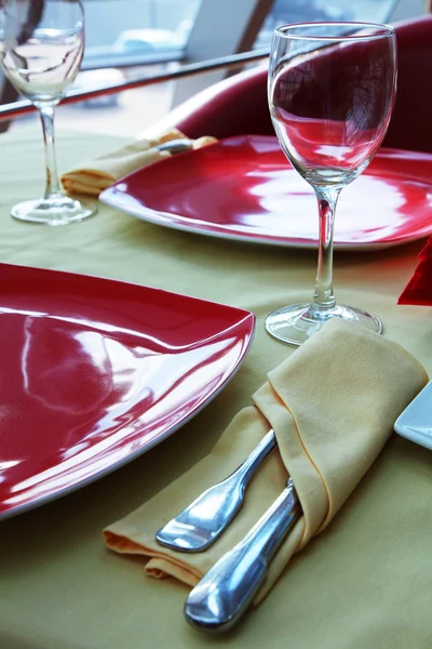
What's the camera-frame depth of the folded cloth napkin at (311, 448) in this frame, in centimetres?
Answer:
59.9 centimetres
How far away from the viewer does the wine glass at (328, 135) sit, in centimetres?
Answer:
68.7 centimetres
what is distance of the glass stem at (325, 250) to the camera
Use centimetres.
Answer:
75.4 centimetres
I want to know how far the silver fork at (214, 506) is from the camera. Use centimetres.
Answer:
56.4 centimetres
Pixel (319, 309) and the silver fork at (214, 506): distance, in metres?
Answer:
0.236 metres
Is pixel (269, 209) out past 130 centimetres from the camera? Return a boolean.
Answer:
false
